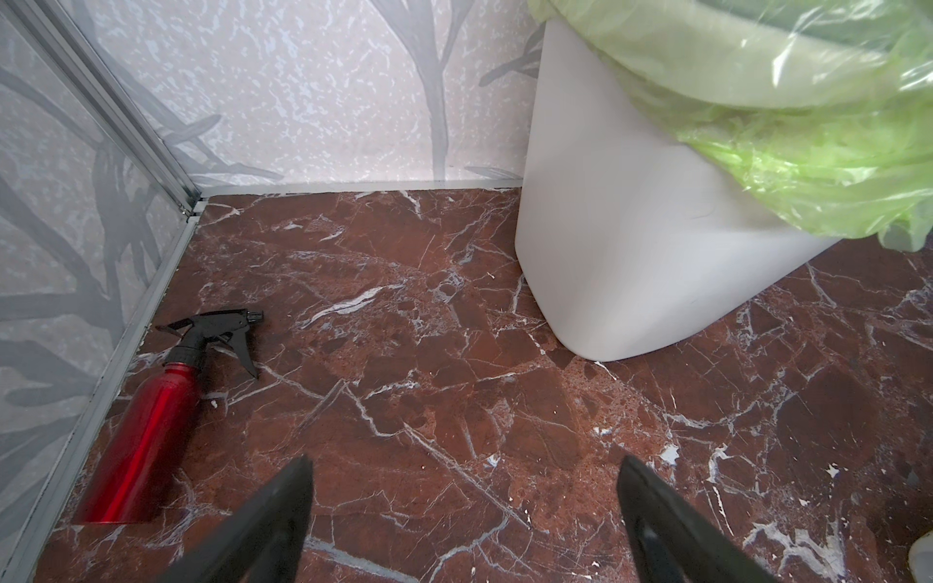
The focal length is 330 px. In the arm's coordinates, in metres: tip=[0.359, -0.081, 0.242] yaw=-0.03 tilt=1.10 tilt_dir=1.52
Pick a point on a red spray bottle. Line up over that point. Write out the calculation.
Red spray bottle: at (131, 480)
Where the gripper would land: (452, 523)
Offset right in the image ≈ -0.254 m
Offset up in the image ≈ 0.028 m
Image right, in the arm's axes = (cos(yaw), sin(yaw)) = (cos(-0.03), sin(-0.03)) = (1.000, -0.030)
Image up, in the arm's axes = (-sin(yaw), cos(yaw)) = (0.030, 1.000)
Move = offset right · image right + offset up · image up = -0.254 · (1.000, -0.030) + 0.028 · (0.030, 1.000) = (-0.253, 0.036) m
Target = tip + move = (0.359, -0.081) + (-0.253, 0.036) = (0.106, -0.045) m
Length of the move = √((-0.253)² + 0.036²) = 0.256 m
Lined up before moving (within 0.02 m)? 0.256 ≥ 0.02, so no
